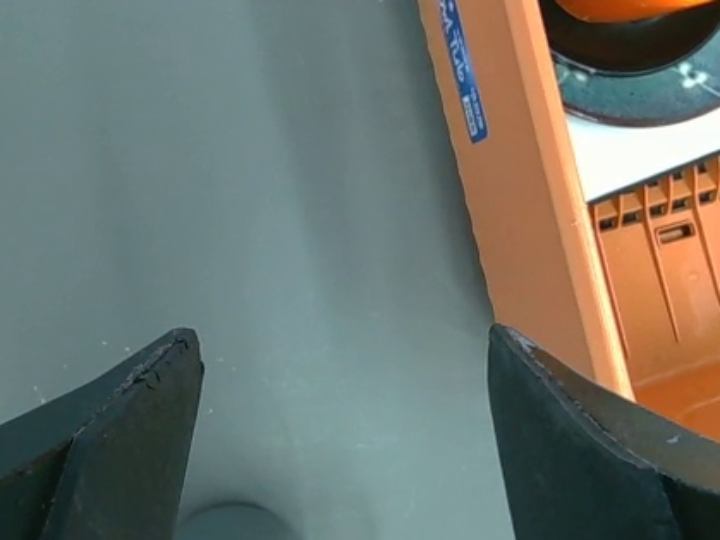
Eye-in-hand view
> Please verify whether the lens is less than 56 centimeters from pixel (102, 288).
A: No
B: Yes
B
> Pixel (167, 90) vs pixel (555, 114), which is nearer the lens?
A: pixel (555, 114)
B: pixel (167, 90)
A
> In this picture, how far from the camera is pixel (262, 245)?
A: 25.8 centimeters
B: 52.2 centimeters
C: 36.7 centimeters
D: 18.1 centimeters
C
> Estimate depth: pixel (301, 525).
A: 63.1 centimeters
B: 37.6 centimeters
B
